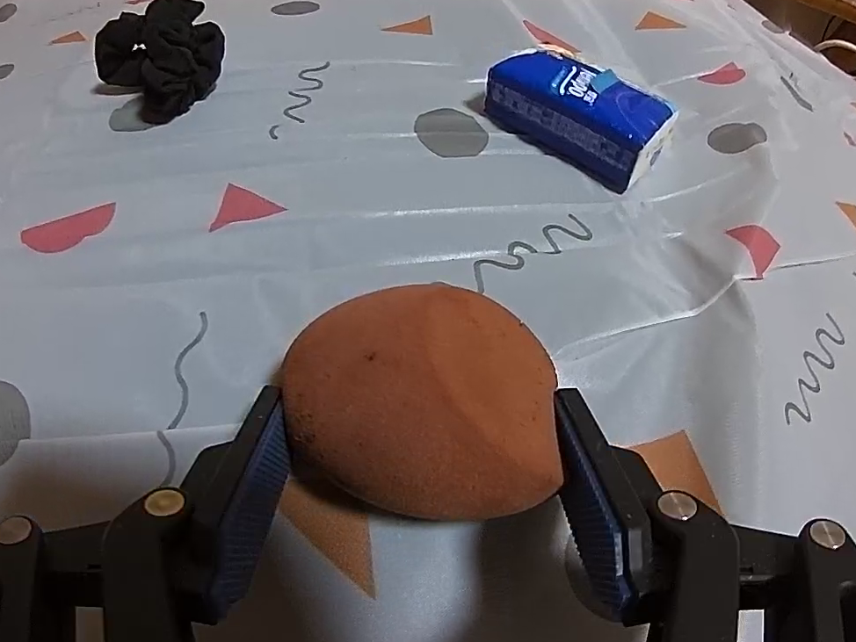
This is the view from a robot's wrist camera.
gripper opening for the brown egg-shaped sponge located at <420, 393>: 5cm
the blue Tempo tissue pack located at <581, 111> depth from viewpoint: 20cm
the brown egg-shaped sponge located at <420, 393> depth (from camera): 9cm
